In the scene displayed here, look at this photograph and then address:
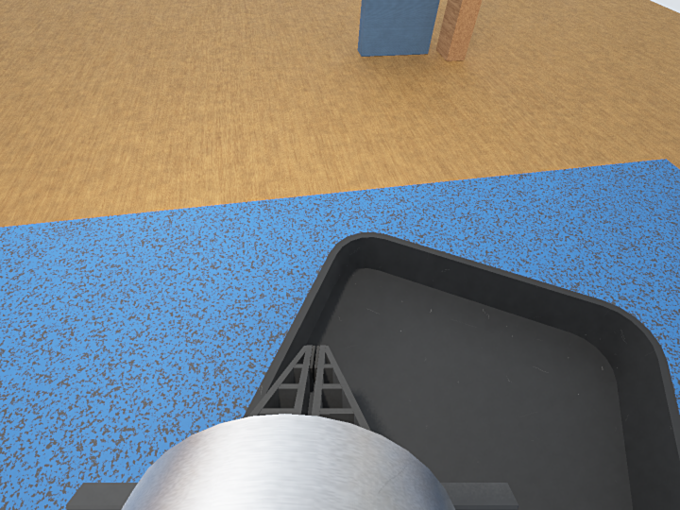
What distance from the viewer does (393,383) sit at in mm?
201

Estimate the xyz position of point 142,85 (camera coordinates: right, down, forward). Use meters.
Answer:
(-1.267, -1.086, 2.277)

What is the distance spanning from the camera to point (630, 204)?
31.5 centimetres

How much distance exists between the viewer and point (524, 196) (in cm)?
31.5

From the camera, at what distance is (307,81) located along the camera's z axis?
2419 millimetres

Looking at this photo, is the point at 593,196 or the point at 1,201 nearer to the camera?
the point at 593,196

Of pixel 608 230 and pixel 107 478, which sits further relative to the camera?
pixel 608 230

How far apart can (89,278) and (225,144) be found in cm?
184.1

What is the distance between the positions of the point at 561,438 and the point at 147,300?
25.4 cm

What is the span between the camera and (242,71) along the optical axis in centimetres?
247.0

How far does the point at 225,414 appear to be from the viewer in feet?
0.620

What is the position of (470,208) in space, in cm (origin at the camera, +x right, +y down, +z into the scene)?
(11.1, -4.0, 30.2)

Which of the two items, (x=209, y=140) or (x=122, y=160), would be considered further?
(x=209, y=140)

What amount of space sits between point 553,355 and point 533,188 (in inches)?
6.63

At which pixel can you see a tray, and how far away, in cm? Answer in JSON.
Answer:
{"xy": [495, 376], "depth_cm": 20.6}

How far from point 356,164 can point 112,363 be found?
68.83 inches

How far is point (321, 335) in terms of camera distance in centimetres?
21.7

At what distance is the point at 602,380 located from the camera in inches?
8.18
